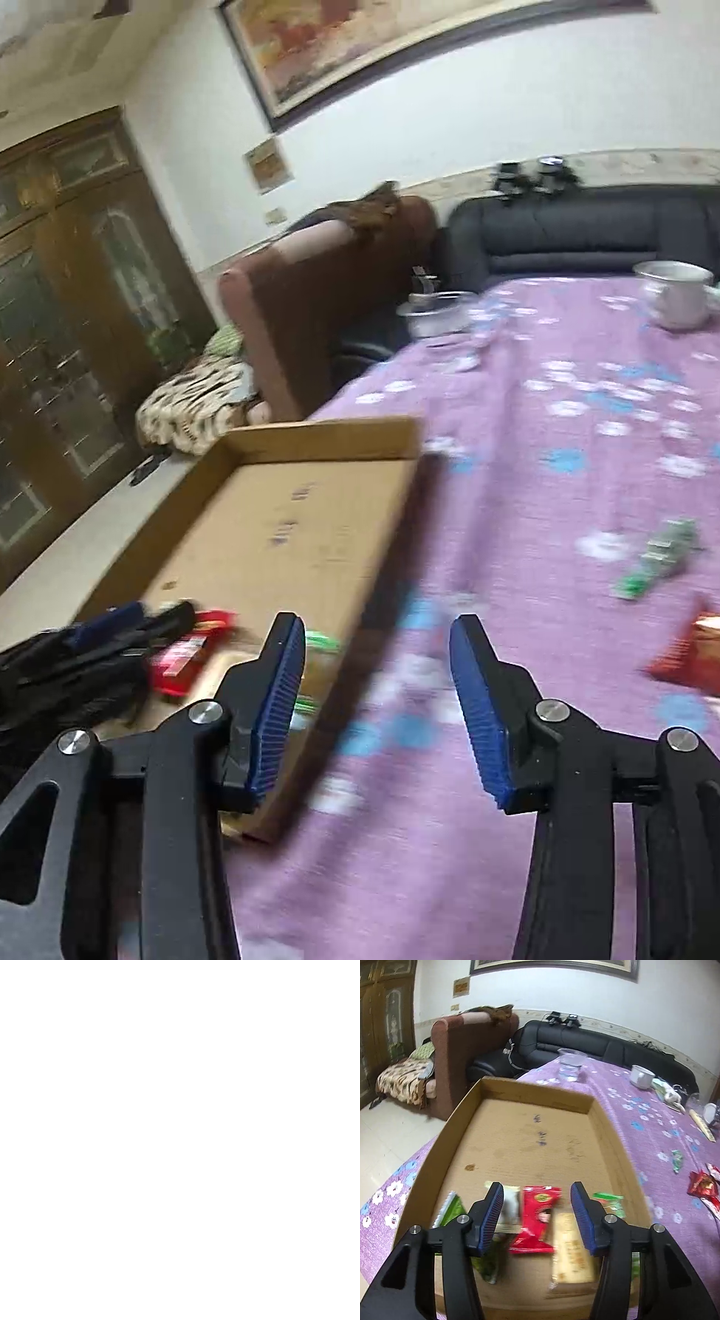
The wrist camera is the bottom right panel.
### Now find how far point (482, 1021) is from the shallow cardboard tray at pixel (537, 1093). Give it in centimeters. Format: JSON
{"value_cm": 122.8}

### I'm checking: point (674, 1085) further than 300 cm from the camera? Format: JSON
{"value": false}

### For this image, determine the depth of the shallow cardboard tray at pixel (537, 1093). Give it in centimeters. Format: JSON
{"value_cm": 28.4}

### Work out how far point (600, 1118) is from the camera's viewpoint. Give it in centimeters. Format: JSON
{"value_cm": 26.0}

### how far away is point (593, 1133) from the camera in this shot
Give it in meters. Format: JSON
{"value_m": 0.262}

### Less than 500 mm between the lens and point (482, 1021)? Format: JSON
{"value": false}

